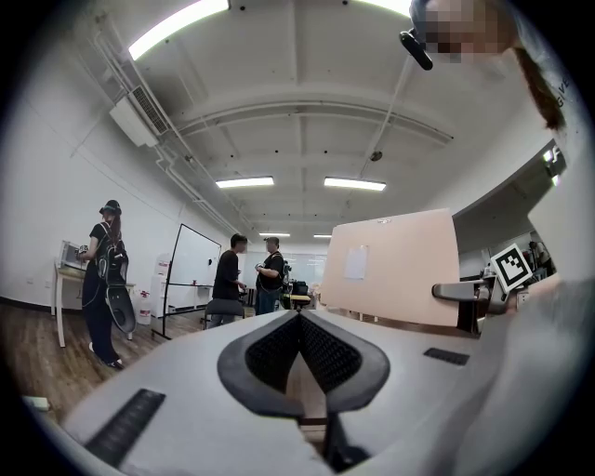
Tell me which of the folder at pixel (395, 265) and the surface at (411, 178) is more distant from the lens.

The surface at (411, 178) is more distant.

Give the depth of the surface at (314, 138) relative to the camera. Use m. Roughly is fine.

Approximately 2.51 m.

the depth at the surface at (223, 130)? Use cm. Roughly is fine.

That's 226 cm.

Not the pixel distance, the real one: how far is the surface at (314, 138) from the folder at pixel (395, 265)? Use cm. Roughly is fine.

Estimated: 307 cm.

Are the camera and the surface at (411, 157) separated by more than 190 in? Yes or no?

No

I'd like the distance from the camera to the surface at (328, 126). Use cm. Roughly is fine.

Roughly 222 cm.

